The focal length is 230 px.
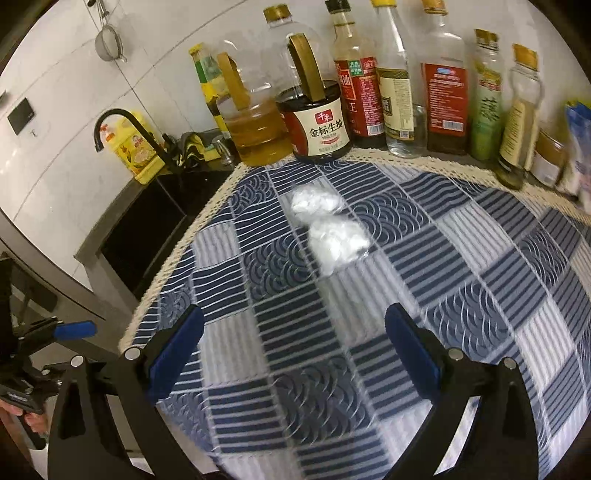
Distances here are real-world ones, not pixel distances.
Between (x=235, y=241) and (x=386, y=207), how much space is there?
0.196 meters

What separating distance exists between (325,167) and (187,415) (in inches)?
14.68

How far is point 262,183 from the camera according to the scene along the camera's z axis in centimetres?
35.6

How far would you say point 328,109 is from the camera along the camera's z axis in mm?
267

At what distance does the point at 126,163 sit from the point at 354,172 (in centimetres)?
67.2

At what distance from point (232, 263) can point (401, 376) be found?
224mm

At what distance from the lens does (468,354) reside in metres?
0.131

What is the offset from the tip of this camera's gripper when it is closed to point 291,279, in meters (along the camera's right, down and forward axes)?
(-0.002, 0.000, 0.106)

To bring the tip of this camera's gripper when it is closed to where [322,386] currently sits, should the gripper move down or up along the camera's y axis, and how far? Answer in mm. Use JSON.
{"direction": "down", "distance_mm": 82}

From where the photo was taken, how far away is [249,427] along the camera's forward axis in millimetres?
153

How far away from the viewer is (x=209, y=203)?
371 millimetres

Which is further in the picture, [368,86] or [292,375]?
[368,86]

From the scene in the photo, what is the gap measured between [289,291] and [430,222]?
0.172 metres

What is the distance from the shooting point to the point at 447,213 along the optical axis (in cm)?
21.2

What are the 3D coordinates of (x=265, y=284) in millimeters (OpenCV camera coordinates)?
(-30, 42, 242)

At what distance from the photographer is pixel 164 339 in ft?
0.251

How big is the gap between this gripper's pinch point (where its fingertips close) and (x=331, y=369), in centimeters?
8.5

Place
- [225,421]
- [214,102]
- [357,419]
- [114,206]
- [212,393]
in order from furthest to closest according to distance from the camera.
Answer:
[114,206] → [214,102] → [212,393] → [225,421] → [357,419]

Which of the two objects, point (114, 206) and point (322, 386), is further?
point (114, 206)

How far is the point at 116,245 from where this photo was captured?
0.543 metres

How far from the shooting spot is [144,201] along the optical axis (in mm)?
601

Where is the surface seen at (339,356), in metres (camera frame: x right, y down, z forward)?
(0.039, 0.095, 0.173)

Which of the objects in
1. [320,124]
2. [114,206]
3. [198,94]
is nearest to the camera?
[320,124]

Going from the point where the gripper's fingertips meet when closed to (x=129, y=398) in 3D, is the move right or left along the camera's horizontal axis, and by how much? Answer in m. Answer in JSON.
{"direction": "left", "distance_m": 0.050}

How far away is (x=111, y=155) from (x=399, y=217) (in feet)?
2.645

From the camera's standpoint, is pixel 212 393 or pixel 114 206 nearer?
pixel 212 393

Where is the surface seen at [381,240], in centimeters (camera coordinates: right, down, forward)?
(9.3, -0.5, 22.6)
